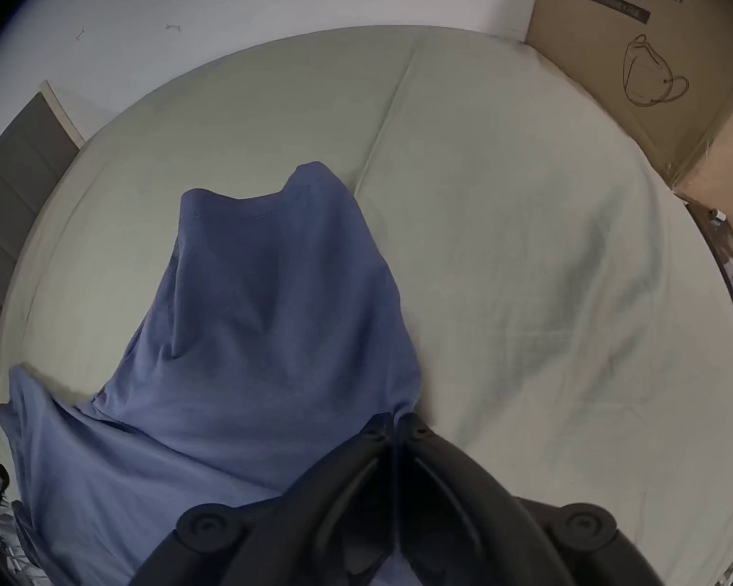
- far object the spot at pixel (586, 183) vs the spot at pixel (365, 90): The spot at pixel (365, 90)
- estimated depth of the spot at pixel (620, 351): 10.8 centimeters
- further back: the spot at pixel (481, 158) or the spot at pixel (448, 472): The spot at pixel (481, 158)
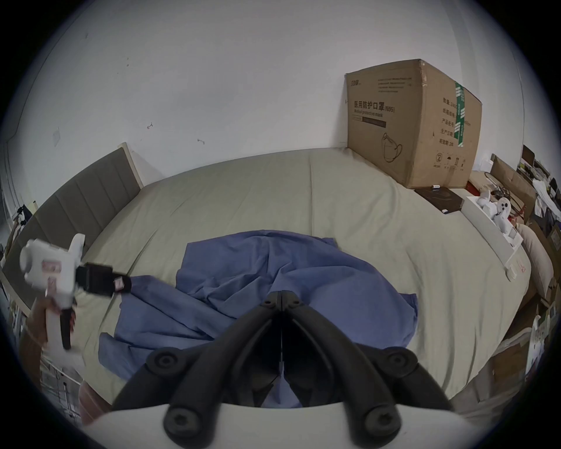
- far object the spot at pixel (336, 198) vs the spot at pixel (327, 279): The spot at pixel (336, 198)
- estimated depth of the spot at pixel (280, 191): 54.3 centimeters
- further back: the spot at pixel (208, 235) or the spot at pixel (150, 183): The spot at pixel (150, 183)
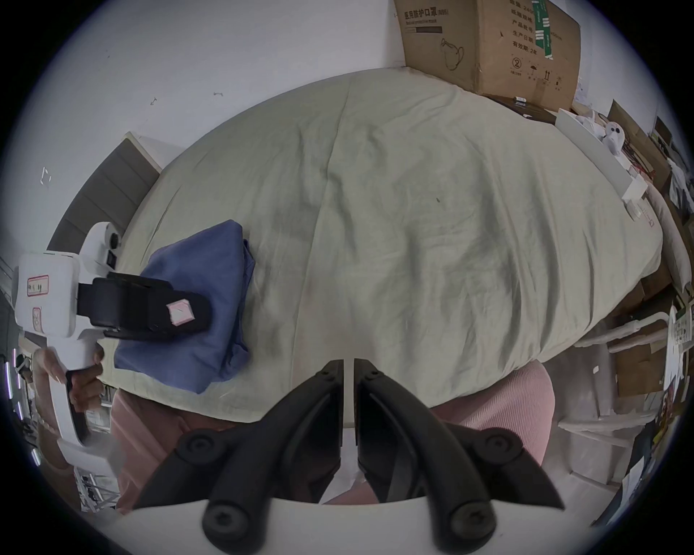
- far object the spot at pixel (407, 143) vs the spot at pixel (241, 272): The spot at pixel (407, 143)
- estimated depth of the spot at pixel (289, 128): 38.2 centimeters
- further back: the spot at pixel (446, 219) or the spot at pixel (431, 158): The spot at pixel (431, 158)
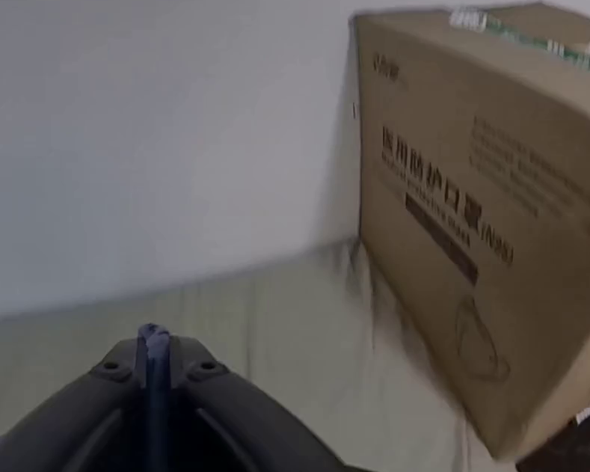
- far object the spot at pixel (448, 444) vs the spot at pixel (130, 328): The spot at pixel (130, 328)
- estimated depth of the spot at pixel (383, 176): 84.2 centimeters
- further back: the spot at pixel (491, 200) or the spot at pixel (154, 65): The spot at pixel (154, 65)
